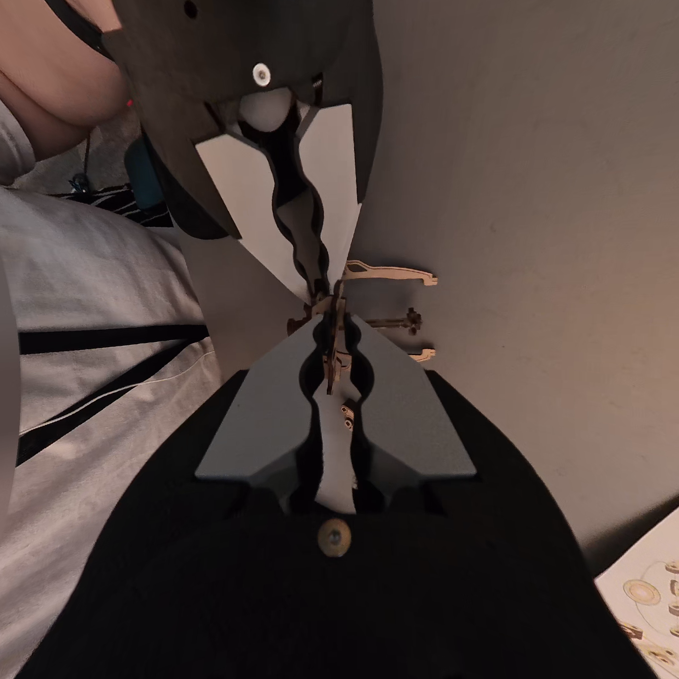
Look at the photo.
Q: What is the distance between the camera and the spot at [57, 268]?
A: about 8.7 inches
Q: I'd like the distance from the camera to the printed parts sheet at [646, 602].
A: about 6.3 inches
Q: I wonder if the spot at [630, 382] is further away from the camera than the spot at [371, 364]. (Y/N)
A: Y
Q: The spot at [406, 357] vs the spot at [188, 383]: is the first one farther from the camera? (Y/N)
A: N
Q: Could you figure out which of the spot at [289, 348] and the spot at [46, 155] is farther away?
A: the spot at [46, 155]
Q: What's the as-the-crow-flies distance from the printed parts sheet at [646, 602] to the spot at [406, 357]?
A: about 8.5 inches
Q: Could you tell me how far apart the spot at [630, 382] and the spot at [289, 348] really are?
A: about 6.8 inches
